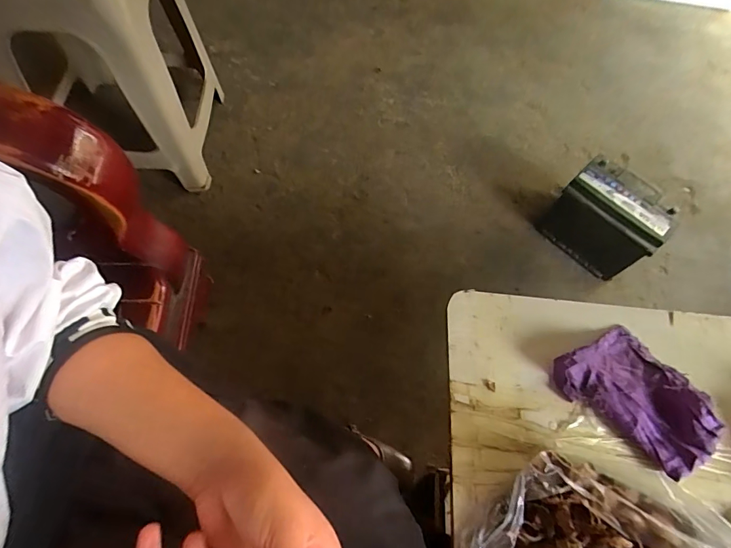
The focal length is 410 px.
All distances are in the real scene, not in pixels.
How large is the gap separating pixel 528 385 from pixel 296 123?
0.972m

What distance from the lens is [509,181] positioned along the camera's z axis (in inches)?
42.49

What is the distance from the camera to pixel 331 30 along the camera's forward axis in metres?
1.267

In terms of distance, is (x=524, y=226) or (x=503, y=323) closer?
(x=503, y=323)

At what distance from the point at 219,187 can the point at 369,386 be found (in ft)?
2.081

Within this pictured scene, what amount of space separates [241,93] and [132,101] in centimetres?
42.8

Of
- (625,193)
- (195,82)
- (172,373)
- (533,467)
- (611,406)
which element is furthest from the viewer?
(195,82)

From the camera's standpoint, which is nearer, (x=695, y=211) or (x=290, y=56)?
(x=695, y=211)

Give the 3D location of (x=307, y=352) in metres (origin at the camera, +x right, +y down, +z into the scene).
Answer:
(-0.126, 0.169, 0.884)

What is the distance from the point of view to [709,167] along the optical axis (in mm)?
1135

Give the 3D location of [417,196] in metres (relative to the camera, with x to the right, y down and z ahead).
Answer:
(0.137, -0.203, 1.069)

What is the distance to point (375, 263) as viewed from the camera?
3.334 feet

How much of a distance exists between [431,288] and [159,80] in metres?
0.770

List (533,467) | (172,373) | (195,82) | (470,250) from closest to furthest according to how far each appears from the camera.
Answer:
(172,373) < (533,467) < (470,250) < (195,82)

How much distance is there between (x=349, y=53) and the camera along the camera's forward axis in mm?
1286

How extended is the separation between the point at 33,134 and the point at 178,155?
1.925ft

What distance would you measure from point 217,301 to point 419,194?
0.566 metres

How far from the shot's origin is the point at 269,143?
1145 millimetres

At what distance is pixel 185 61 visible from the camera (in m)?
1.114

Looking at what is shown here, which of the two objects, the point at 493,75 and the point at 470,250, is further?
the point at 493,75

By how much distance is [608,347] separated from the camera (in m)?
0.460

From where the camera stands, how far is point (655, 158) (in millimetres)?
1150

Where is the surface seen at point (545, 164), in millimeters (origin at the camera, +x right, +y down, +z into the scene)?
(489, -297, 1112)
